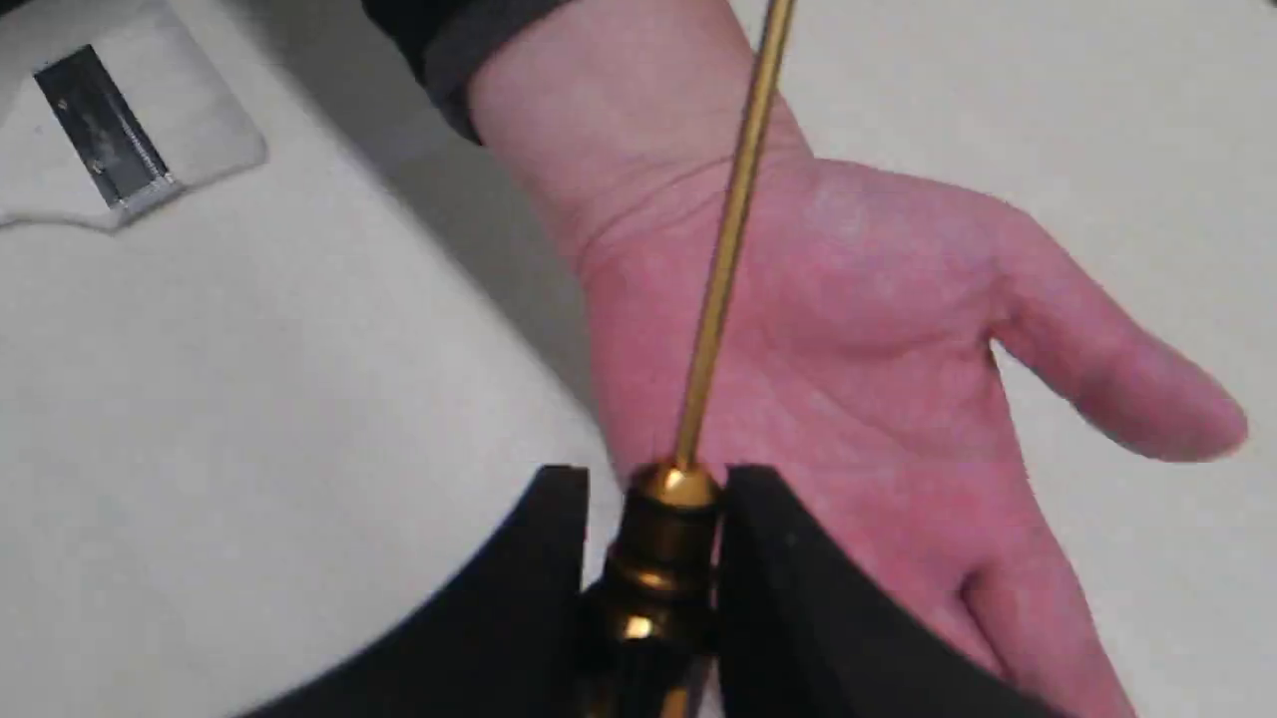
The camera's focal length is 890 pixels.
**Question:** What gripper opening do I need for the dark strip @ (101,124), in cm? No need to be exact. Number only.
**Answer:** 3

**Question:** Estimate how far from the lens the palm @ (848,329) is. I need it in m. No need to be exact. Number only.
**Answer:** 0.17

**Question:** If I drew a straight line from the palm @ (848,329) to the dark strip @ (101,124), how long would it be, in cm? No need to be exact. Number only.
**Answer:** 36

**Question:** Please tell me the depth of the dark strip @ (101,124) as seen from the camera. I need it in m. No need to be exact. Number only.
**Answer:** 0.39

